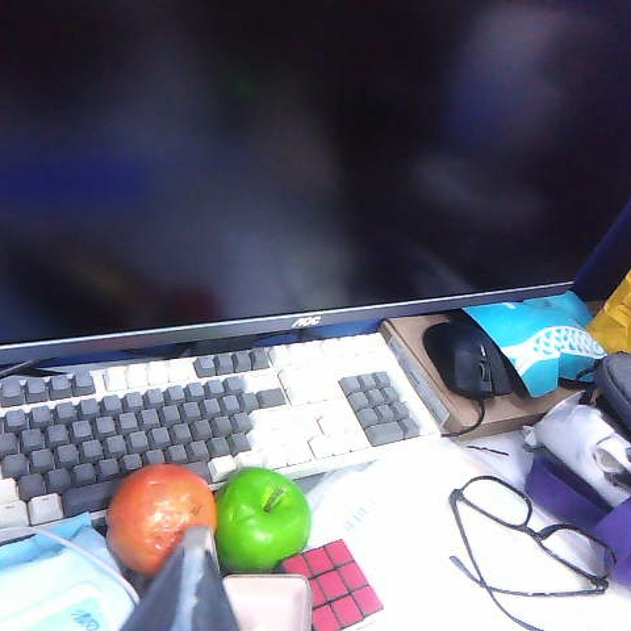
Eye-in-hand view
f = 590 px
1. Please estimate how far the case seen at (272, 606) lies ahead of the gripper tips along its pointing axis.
0.18 m.
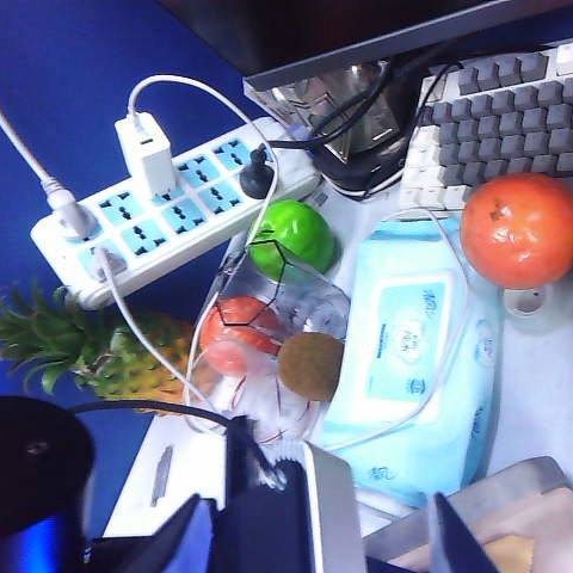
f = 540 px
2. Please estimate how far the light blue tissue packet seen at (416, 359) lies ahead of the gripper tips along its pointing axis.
0.24 m.
